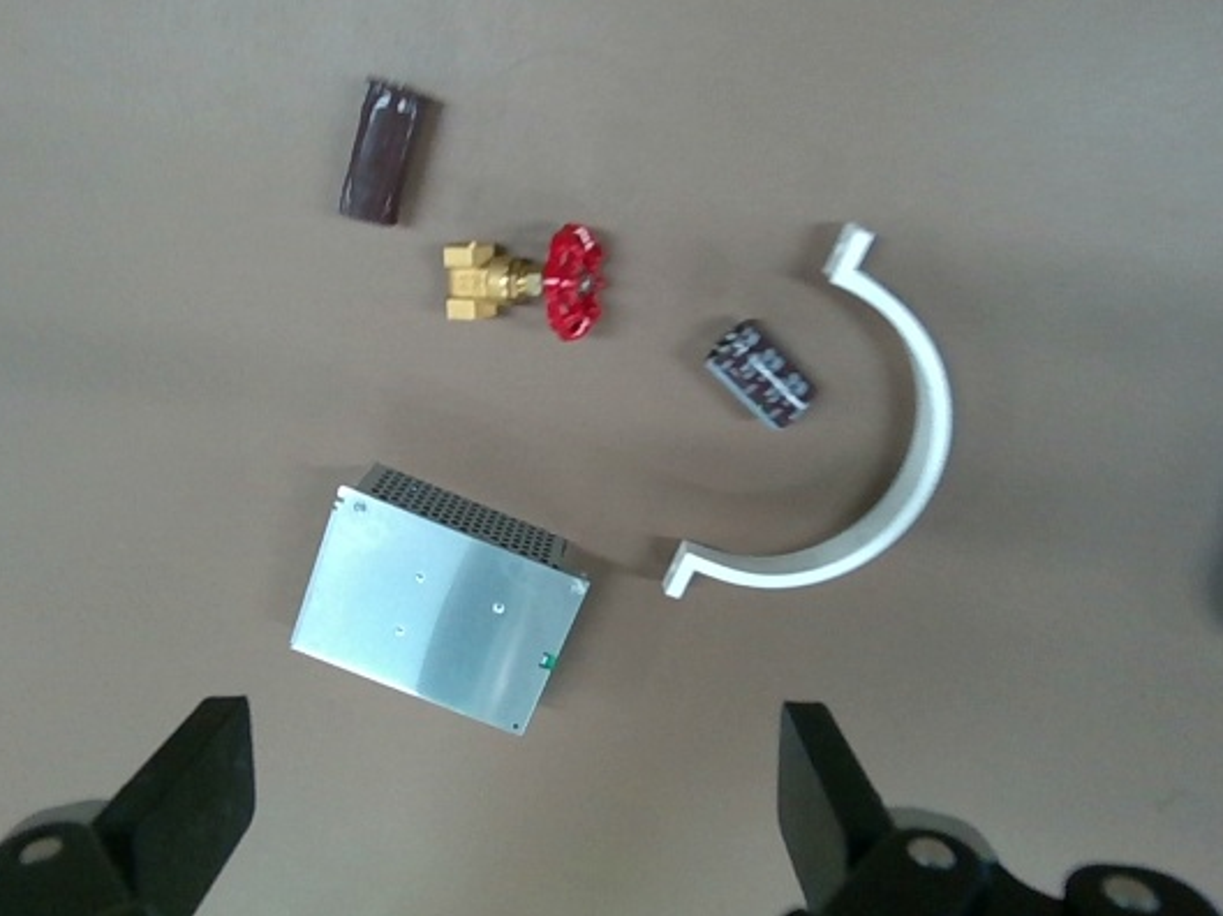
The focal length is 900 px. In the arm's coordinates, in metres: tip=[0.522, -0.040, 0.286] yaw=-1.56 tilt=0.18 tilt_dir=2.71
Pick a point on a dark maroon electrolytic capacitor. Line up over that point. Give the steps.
Dark maroon electrolytic capacitor: pixel (391, 116)
Where the gripper would land: (596, 387)
Offset right in the picture ≈ -0.089 m
Offset up in the picture ≈ 0.130 m
Picture right, in the arm's axes = (cos(yaw), sin(yaw)) = (cos(-1.56), sin(-1.56)) = (0.011, -1.000)
Picture up, in the arm's axes = (-sin(yaw), cos(yaw)) = (1.000, 0.011)
Move = offset right · picture right + offset up · picture up = -0.089 · (0.011, -1.000) + 0.130 · (1.000, 0.011) = (0.129, 0.090) m
Target = tip + move = (0.522, -0.040) + (0.129, 0.090) = (0.651, 0.050) m
Length of the move = √(0.129² + 0.090²) = 0.157 m
Already lined up (within 0.02 m)? 0.157 ≥ 0.02, so no
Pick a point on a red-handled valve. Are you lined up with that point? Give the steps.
Red-handled valve: pixel (576, 255)
Where the gripper would land: (596, 387)
Offset right in the picture ≈ -0.006 m
Offset up in the picture ≈ 0.069 m
Picture right, in the arm's axes = (cos(yaw), sin(yaw)) = (cos(-1.56), sin(-1.56)) = (0.011, -1.000)
Picture up, in the arm's axes = (-sin(yaw), cos(yaw)) = (1.000, 0.011)
Move = offset right · picture right + offset up · picture up = -0.006 · (0.011, -1.000) + 0.069 · (1.000, 0.011) = (0.069, 0.007) m
Target = tip + move = (0.522, -0.040) + (0.069, 0.007) = (0.591, -0.033) m
Length of the move = √(0.069² + 0.007²) = 0.069 m
Lined up (within 0.02 m)? 0.069 ≥ 0.02, so no
